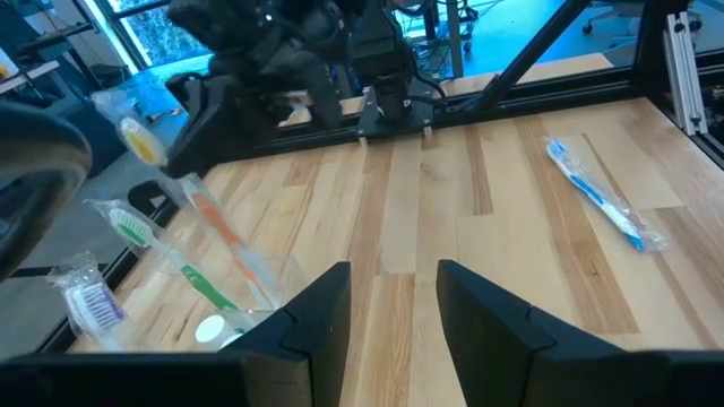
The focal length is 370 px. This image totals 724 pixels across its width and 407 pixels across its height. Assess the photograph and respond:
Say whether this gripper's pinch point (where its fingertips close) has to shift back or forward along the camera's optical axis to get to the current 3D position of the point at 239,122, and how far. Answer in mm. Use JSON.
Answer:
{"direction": "forward", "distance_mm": 164}

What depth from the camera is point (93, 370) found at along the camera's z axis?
3.4cm

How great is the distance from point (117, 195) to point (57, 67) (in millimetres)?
1528

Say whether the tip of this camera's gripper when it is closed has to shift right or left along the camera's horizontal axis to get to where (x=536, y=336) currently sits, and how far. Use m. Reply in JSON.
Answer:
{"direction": "right", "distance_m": 0.020}

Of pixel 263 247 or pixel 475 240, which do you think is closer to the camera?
pixel 475 240

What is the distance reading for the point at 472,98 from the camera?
0.585m

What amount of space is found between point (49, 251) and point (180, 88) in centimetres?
284.7

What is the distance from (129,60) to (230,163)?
4.898 metres

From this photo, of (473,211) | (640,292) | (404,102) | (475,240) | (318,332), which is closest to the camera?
(318,332)

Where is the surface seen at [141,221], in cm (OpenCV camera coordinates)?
(-15.5, 1.0, 25.4)

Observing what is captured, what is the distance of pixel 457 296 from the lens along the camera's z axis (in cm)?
8.8

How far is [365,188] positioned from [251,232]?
0.170 meters

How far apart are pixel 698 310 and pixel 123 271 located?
2.073 ft

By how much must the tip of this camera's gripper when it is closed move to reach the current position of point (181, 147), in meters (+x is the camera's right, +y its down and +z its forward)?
(-0.138, -0.061, 0.146)

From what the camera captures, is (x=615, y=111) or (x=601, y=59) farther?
(x=601, y=59)

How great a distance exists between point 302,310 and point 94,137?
393.7 centimetres

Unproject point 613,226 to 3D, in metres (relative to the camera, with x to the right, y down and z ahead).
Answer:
(0.247, 0.019, 0.359)

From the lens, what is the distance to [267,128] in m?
0.278

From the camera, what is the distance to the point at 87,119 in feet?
10.276

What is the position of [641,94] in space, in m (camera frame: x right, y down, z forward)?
(0.392, -0.159, 0.511)

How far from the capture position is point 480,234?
397 mm

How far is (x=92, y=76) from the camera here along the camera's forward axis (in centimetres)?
398.1

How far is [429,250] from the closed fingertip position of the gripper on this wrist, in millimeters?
296

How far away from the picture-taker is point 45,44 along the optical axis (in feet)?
11.158

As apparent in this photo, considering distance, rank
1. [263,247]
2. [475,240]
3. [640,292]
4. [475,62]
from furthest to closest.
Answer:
1. [475,62]
2. [263,247]
3. [475,240]
4. [640,292]

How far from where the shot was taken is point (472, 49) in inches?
108.58

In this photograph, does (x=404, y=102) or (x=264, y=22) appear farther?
(x=404, y=102)
